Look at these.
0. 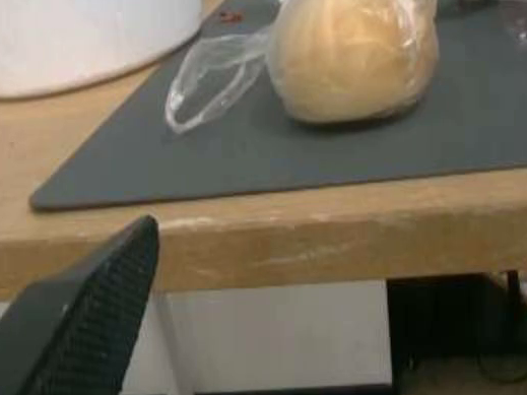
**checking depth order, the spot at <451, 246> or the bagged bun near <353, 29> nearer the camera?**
spot at <451, 246>

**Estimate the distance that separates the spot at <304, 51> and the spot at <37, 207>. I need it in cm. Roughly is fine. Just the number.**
13

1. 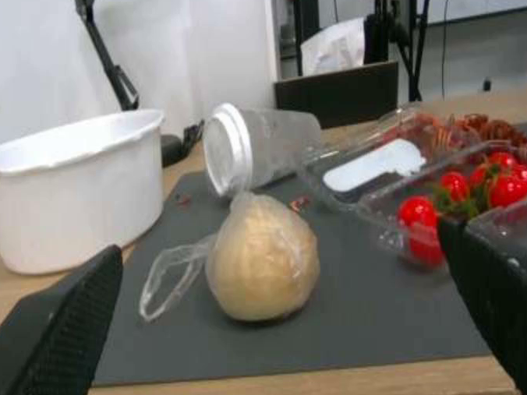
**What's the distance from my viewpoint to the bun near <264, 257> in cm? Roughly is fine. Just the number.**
25

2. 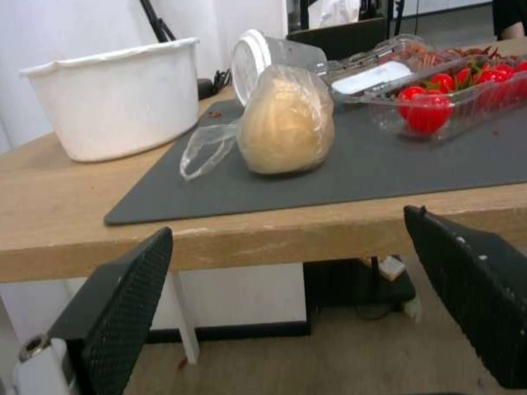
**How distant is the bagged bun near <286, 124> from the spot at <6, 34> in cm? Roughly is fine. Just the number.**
98

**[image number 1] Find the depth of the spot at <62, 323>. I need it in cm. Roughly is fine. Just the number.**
8

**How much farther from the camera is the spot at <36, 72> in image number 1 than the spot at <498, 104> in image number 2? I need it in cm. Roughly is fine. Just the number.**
55

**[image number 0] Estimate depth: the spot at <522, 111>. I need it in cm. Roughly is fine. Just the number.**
21

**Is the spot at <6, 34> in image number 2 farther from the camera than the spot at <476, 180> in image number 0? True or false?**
True

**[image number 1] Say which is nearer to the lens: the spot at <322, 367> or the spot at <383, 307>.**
spot at <322, 367>

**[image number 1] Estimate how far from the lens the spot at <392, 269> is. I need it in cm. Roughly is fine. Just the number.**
30

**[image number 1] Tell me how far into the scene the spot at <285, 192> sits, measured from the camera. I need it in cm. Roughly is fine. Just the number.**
48

